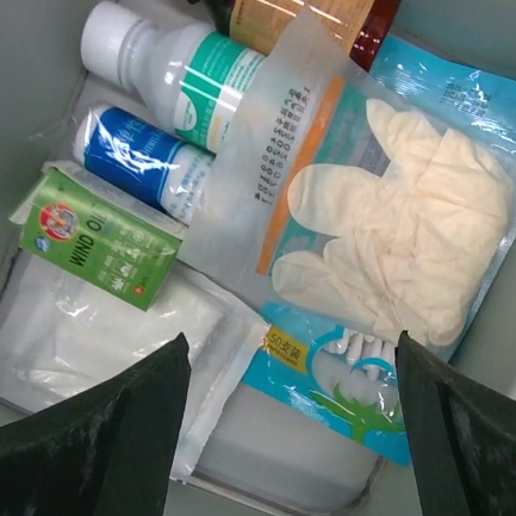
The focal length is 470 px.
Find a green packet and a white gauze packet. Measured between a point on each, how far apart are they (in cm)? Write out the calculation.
Green packet: pixel (84, 225), depth ≈ 18.4 cm
White gauze packet: pixel (62, 336), depth ≈ 20.5 cm
Difference across the image ≈ 5.0 cm
Depth difference = 20.5 - 18.4 = 2.1 cm
Distance = sqrt(difference across the image^2 + depth difference^2) = sqrt(5.0^2 + 2.1^2) = 5.4 cm
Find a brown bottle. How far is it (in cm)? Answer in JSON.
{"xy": [359, 24], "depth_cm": 17.4}
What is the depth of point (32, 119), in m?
0.180
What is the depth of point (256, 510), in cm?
23.4
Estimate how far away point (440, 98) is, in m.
0.207
